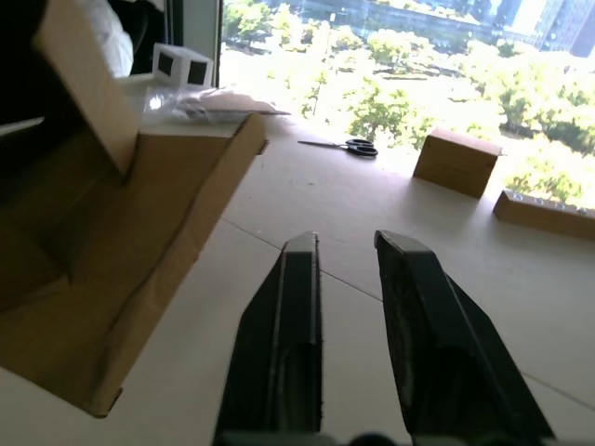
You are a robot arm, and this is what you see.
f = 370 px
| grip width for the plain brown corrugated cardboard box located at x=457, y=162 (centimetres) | 9.8 |
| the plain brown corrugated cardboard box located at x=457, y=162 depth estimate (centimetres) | 50.2 |
